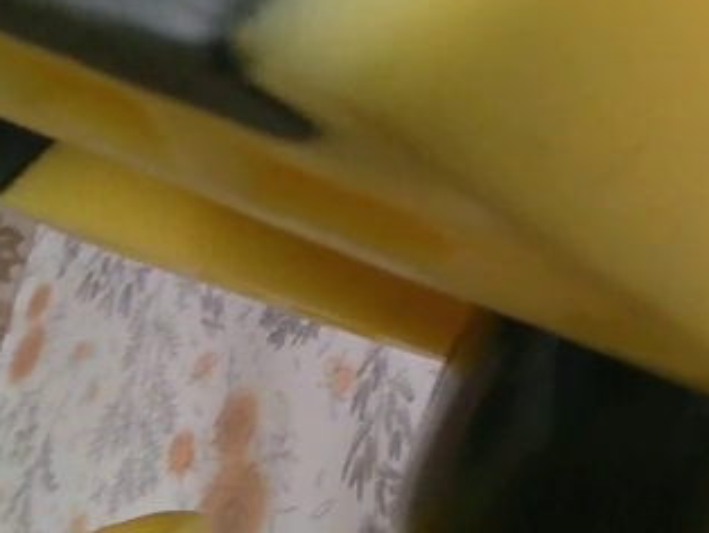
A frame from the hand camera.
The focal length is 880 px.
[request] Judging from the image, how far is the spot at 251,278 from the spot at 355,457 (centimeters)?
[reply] 28.3
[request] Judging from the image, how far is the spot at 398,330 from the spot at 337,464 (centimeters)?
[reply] 28.9
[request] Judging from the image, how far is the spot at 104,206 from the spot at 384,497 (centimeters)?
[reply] 27.3
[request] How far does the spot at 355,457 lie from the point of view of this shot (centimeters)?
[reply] 36.8
